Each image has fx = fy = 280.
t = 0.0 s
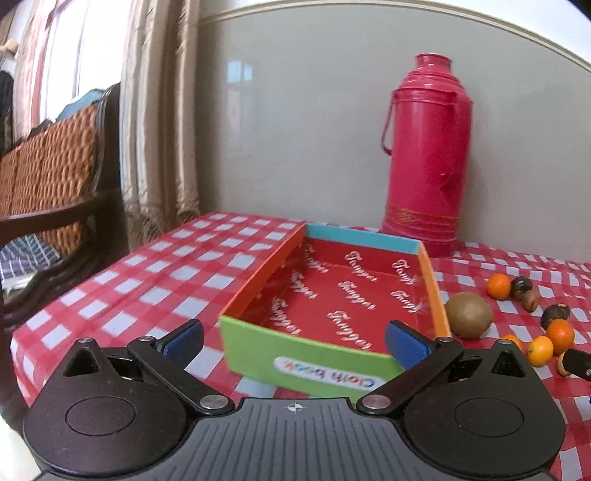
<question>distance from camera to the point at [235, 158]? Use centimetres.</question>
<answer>66.0 cm</answer>
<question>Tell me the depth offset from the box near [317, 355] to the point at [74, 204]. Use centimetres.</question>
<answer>34.3 cm</answer>
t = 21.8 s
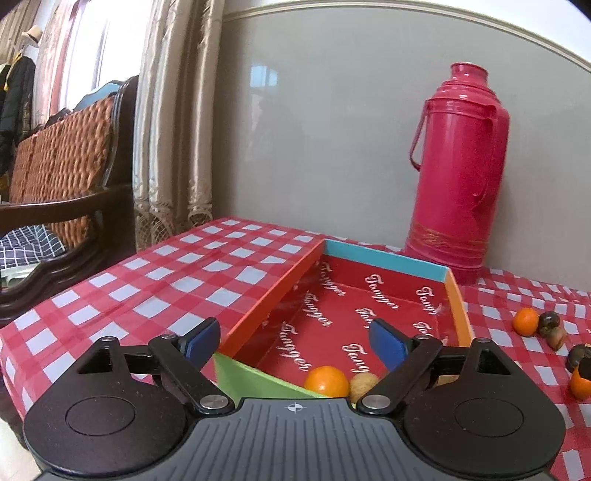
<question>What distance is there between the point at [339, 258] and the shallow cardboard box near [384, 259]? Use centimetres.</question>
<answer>5.9 cm</answer>
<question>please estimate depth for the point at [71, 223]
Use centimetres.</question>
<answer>64.6 cm</answer>
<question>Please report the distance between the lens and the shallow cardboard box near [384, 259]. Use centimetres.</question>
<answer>34.0 cm</answer>
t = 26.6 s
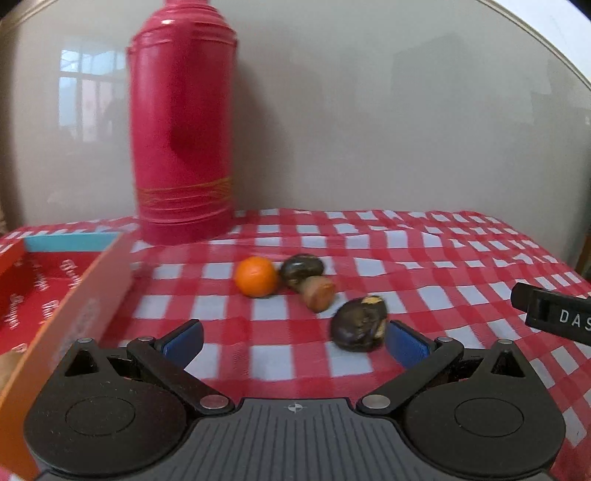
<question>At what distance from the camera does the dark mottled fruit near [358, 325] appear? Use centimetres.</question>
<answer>19.7 cm</answer>
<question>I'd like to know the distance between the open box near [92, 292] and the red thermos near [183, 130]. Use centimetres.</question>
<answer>20.2 cm</answer>
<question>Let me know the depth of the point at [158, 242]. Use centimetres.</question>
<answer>33.8 cm</answer>
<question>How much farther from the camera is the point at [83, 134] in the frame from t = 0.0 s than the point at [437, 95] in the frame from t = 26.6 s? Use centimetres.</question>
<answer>17.4 cm</answer>
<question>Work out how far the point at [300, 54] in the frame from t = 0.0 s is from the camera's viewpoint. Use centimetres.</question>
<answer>51.6 cm</answer>
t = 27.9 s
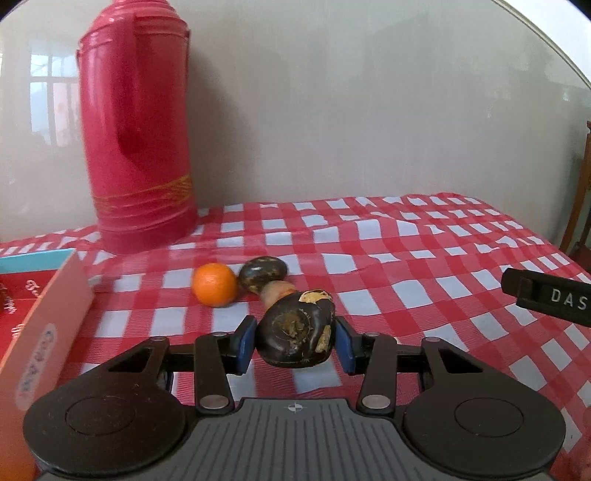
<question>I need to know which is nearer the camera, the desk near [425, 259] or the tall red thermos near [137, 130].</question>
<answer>The tall red thermos</answer>
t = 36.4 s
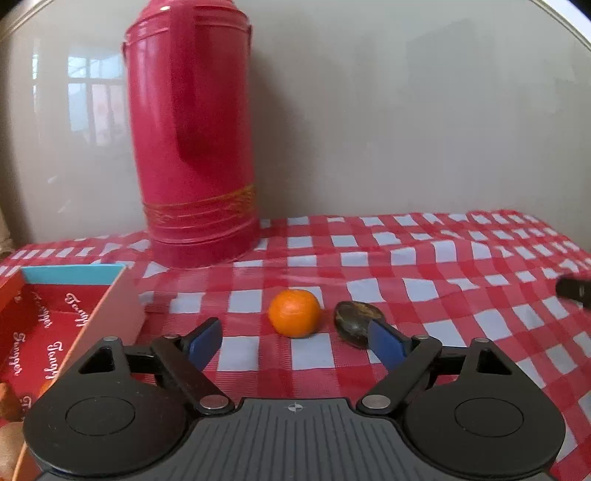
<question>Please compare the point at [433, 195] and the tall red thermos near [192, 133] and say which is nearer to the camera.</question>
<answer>The tall red thermos near [192, 133]</answer>
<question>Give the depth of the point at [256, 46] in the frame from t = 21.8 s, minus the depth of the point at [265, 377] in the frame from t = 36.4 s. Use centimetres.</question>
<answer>35.1 cm</answer>
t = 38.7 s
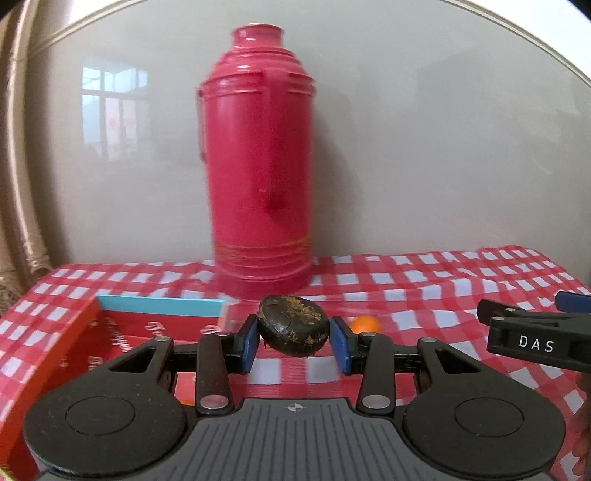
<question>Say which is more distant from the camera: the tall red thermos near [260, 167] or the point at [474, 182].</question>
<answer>The point at [474, 182]</answer>
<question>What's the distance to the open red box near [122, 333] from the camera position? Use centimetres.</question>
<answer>28.5 cm</answer>
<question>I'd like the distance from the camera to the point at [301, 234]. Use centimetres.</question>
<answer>36.4 cm</answer>
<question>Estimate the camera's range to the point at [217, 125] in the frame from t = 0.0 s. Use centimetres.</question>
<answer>63.9 cm</answer>
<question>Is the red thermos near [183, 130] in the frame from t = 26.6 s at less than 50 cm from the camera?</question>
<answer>Yes</answer>
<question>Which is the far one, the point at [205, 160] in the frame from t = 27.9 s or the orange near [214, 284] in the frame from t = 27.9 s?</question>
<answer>The point at [205, 160] in the frame from t = 27.9 s</answer>
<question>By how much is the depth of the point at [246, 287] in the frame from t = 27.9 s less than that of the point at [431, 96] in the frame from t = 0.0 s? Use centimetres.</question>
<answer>11.3 cm</answer>
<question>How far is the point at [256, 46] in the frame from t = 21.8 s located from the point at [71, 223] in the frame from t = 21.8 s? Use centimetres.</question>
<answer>74.0 cm</answer>
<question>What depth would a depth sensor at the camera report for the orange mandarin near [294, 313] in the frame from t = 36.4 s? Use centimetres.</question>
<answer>20.0 cm</answer>
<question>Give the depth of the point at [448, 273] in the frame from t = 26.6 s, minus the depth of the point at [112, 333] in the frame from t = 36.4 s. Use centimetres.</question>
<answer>14.0 cm</answer>
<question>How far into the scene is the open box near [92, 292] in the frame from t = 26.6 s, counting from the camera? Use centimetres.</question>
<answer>17.7 cm</answer>
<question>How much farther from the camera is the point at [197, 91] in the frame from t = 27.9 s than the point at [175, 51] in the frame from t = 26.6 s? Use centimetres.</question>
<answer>14.5 cm</answer>
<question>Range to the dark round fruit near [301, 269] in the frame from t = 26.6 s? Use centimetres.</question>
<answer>25.2 cm</answer>
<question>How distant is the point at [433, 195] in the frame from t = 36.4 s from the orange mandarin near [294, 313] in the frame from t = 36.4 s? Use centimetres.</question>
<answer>37.8 cm</answer>
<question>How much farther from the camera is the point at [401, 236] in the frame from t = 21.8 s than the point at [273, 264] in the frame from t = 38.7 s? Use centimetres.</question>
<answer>19.8 cm</answer>
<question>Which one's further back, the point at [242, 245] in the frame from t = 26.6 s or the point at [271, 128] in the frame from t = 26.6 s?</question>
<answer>The point at [271, 128] in the frame from t = 26.6 s</answer>
